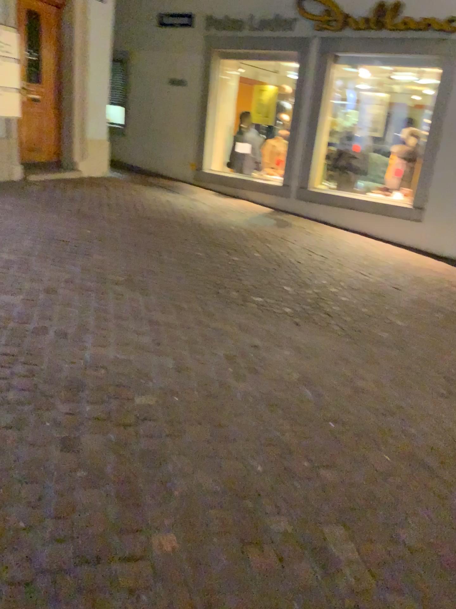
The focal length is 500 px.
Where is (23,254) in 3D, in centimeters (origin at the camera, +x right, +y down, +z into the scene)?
(-155, -33, 383)

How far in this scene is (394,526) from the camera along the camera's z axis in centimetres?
193

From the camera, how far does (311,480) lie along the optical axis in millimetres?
2072

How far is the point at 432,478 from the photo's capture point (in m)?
2.30

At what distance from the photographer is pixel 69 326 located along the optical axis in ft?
9.47

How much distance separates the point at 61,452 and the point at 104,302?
1.57 m

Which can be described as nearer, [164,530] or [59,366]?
[164,530]

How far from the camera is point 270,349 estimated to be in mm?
3217

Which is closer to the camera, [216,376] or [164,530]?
[164,530]

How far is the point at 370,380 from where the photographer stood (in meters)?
3.12

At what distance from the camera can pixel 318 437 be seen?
2.38 meters

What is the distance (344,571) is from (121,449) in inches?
36.0

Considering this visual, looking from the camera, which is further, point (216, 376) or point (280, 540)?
point (216, 376)

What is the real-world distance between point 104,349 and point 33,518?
122 centimetres

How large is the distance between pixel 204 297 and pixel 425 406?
5.67 ft

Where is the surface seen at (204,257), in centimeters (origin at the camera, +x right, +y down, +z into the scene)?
(-22, -40, 489)

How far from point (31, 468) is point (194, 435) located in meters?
0.69

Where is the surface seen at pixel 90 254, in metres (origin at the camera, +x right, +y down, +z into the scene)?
(-1.14, -0.36, 4.21)

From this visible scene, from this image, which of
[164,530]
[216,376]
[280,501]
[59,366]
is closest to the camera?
[164,530]

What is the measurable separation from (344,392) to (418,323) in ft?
6.41

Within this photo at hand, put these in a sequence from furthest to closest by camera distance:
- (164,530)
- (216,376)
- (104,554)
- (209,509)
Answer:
(216,376)
(209,509)
(164,530)
(104,554)

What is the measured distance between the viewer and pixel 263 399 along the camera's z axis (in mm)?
2609

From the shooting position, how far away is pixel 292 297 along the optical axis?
14.2 feet
